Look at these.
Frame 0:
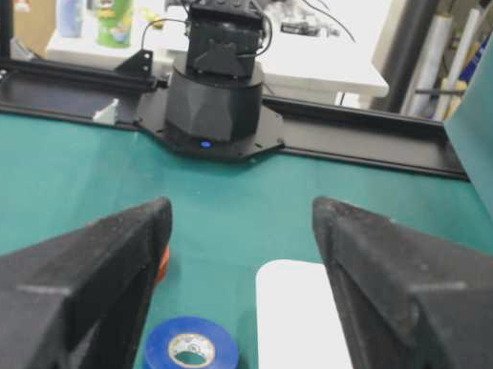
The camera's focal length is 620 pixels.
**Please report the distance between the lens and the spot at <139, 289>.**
about 13.2 cm

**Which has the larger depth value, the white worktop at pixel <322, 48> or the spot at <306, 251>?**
the white worktop at pixel <322, 48>

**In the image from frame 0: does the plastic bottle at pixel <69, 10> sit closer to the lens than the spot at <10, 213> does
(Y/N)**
N

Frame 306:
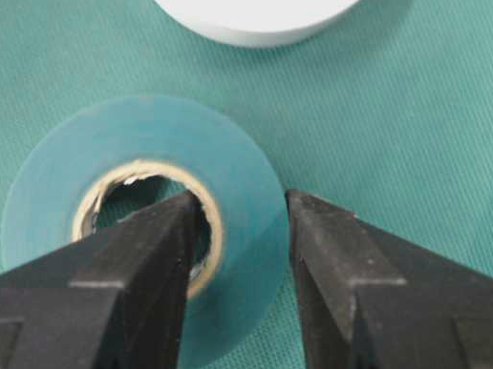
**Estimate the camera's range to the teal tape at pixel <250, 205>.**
about 14.9 cm

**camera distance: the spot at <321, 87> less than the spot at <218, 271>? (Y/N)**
N

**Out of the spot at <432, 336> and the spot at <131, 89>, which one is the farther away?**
the spot at <131, 89>

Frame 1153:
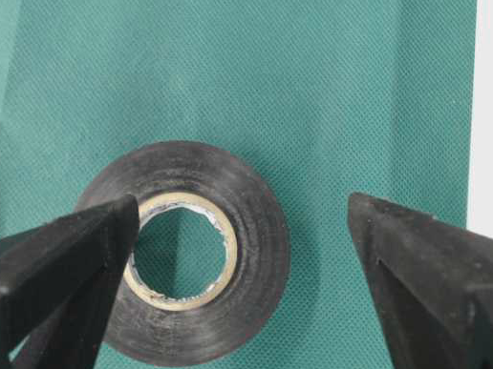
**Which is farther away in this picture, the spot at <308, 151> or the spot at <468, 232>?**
the spot at <308, 151>

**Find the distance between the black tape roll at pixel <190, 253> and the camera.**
about 21.3 cm

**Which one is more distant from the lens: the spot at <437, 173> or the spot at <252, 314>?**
the spot at <437, 173>

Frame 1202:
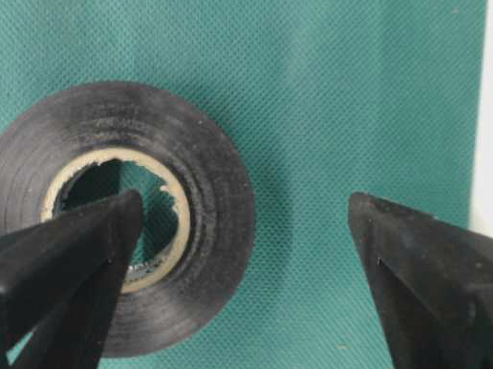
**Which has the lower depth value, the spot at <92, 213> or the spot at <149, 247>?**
the spot at <92, 213>

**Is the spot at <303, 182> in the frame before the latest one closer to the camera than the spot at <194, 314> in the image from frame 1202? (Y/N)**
N

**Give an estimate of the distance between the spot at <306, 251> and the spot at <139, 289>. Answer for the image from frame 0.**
about 56.2 cm

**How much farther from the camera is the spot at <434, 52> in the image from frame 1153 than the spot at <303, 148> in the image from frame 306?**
5.5 cm

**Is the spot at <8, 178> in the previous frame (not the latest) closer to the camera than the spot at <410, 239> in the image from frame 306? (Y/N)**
N

